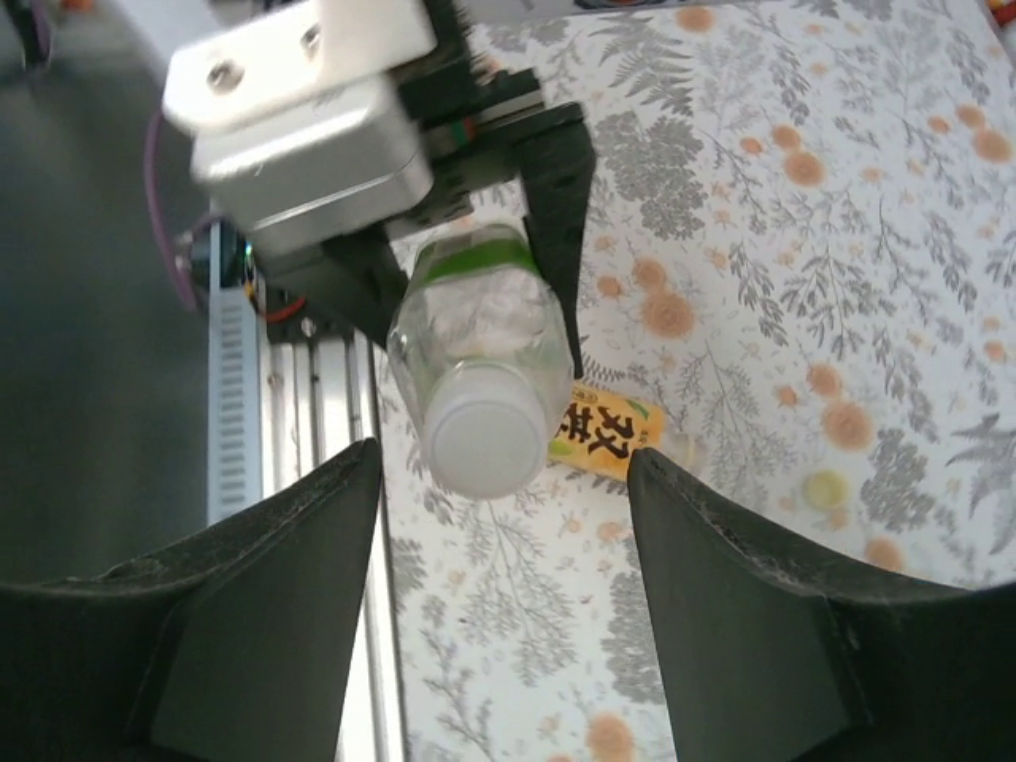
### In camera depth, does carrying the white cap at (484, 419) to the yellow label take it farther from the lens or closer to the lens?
Farther.

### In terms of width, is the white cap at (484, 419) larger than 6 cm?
Nope.

